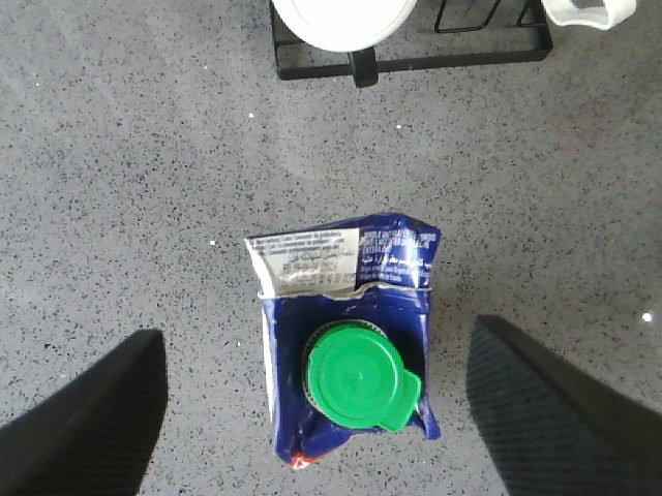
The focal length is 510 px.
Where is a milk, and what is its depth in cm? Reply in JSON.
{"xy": [345, 351], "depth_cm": 17.1}
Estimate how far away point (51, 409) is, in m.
0.075
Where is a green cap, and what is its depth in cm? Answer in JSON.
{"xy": [356, 377], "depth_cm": 16.9}
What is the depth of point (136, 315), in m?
0.364
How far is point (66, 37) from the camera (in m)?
0.424
